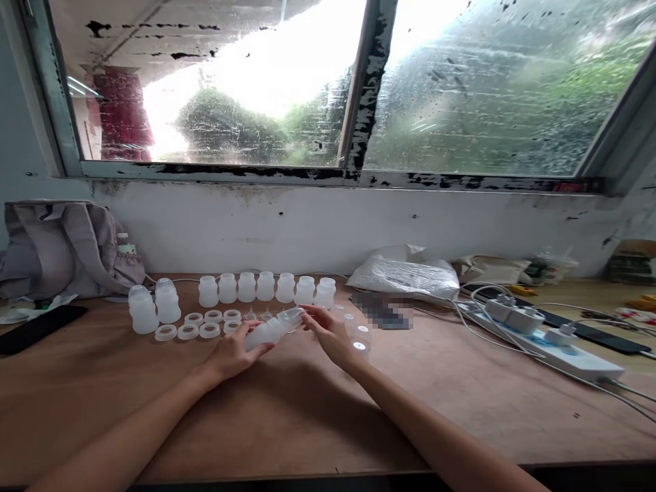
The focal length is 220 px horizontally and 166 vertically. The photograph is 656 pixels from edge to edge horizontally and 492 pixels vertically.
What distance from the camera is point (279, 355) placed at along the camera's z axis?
1.329ft

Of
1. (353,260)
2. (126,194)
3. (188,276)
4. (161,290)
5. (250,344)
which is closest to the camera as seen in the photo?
(250,344)

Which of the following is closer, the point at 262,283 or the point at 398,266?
the point at 262,283

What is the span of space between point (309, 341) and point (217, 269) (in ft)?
1.48

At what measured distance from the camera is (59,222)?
37.5cm

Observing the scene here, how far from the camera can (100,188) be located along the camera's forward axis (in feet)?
1.57

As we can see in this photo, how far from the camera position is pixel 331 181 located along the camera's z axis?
77.8 centimetres

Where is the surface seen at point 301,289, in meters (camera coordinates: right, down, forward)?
(-0.071, 0.151, 0.583)

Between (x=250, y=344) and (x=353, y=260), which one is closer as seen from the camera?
(x=250, y=344)

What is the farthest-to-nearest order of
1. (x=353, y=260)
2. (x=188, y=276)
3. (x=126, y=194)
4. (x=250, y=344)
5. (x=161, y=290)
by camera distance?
(x=353, y=260), (x=188, y=276), (x=126, y=194), (x=161, y=290), (x=250, y=344)

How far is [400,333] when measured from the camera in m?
0.57

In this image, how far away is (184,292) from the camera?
0.54 m

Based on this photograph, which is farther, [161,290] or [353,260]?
[353,260]

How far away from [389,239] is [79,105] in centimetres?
297.9

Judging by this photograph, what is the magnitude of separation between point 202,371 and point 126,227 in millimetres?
624

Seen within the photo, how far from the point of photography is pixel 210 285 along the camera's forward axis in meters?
0.49

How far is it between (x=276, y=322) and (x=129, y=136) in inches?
104.99

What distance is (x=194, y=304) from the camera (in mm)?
506

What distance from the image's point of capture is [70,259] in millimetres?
380

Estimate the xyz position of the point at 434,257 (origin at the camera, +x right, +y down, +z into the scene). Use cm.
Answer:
(37.4, 5.6, 100.3)

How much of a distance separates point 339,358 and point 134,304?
39.9cm

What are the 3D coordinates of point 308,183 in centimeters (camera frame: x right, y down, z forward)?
(-6.7, -27.3, 74.0)

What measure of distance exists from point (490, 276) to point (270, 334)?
905 millimetres
